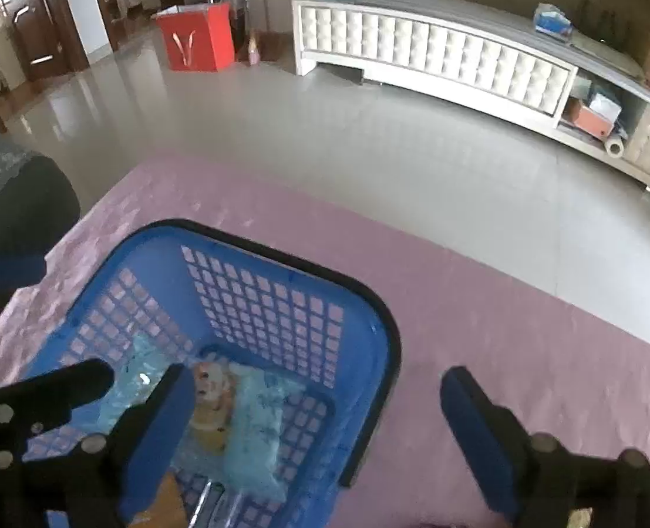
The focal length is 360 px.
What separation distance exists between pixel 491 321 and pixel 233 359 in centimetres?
22.8

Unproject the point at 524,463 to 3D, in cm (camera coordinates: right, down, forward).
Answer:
(4.5, 4.5, 6.3)

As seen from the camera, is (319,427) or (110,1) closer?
(319,427)

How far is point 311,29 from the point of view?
1.28 meters

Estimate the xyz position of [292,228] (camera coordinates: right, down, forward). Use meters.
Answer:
(-0.034, -0.037, 0.367)

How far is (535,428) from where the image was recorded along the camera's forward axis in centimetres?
23.9

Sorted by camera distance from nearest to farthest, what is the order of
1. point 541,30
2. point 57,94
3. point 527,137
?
point 541,30 → point 527,137 → point 57,94

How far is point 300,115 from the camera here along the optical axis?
1.29 metres

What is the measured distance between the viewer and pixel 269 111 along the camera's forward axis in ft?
4.32

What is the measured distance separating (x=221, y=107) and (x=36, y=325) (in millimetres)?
1293

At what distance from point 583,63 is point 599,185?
1.545ft

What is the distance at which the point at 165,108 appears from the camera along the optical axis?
1.41m

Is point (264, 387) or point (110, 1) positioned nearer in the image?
point (264, 387)

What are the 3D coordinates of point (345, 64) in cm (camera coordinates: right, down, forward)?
(9.0, -84.3, 135.2)

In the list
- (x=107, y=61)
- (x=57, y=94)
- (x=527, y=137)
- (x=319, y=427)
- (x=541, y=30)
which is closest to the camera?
(x=319, y=427)

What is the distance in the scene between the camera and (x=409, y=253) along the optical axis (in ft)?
1.12

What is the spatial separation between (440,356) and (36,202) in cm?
71.1

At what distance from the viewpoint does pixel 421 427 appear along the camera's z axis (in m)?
0.25

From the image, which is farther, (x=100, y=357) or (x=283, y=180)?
(x=283, y=180)

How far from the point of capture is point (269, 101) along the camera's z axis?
1362 millimetres

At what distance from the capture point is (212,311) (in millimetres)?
260

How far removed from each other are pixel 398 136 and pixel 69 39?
2.43 meters

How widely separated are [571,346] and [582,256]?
2.715ft
